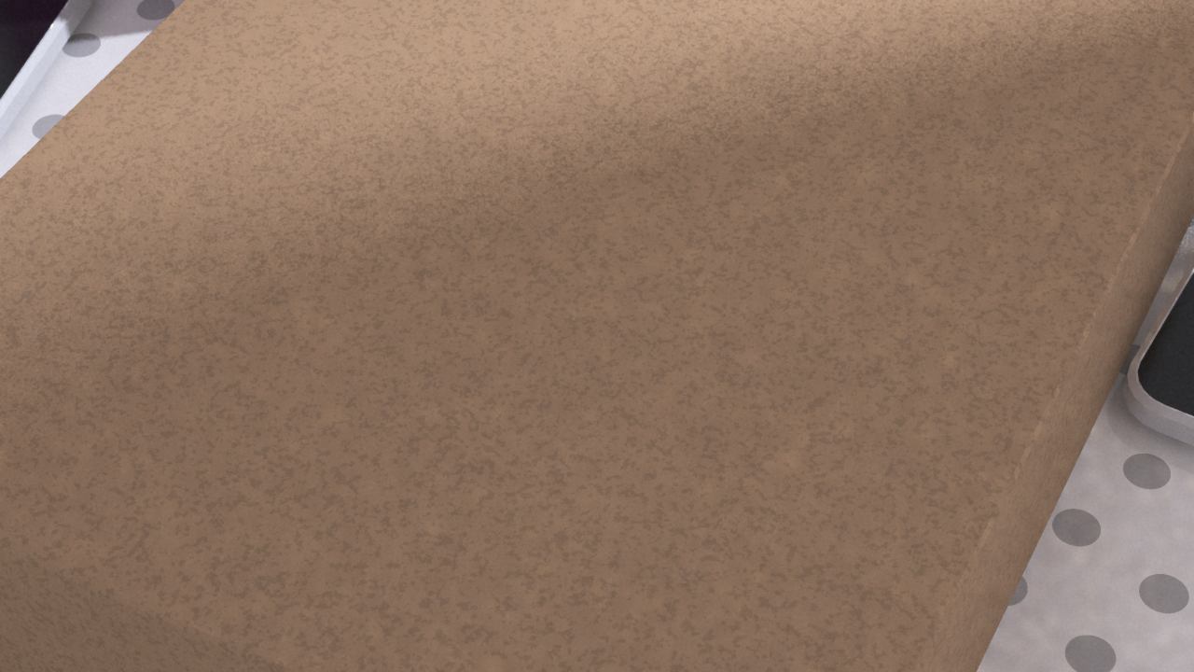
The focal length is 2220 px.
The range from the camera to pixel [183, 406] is 40.6 centimeters.
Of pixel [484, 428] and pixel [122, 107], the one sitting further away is pixel [122, 107].
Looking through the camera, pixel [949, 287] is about 42.5 centimeters away.
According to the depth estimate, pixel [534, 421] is 40.2 centimeters from the camera.
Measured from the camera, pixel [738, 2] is 48.6 centimeters away.
